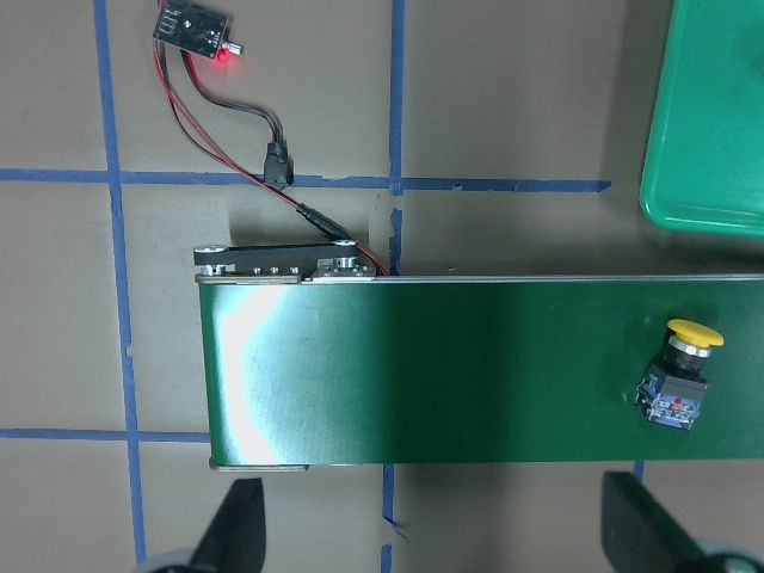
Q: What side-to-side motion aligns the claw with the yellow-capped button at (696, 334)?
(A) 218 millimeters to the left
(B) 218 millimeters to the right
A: B
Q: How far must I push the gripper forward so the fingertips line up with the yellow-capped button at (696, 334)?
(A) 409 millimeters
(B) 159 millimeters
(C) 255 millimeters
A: C
